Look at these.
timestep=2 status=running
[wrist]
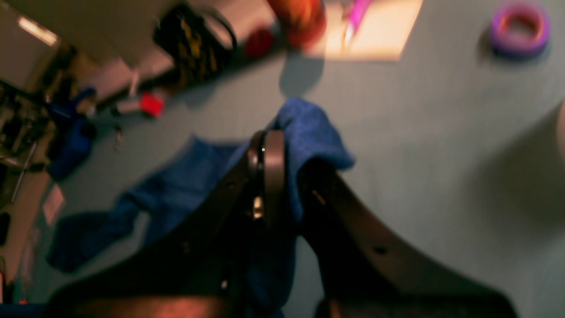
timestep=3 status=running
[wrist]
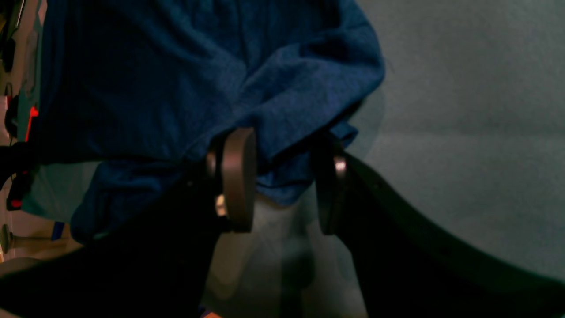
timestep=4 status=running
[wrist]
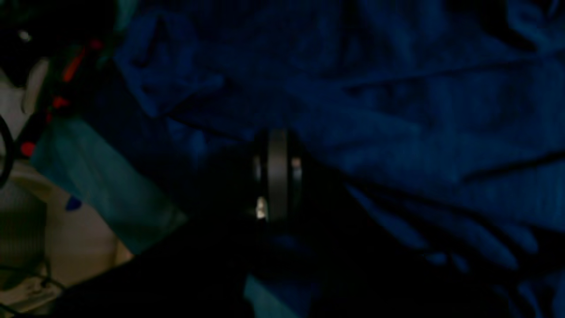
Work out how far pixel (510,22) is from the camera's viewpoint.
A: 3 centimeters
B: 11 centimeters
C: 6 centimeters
B: 11 centimeters
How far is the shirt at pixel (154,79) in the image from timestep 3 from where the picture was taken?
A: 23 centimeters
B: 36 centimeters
A: 23 centimeters
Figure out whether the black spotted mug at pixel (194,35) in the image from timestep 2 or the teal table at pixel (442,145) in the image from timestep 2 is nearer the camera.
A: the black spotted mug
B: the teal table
B: the teal table
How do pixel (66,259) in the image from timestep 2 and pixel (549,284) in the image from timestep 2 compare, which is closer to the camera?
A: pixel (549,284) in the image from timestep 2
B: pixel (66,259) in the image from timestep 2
A: pixel (549,284) in the image from timestep 2
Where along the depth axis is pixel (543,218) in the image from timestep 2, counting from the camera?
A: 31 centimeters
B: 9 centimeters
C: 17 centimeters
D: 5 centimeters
C: 17 centimeters
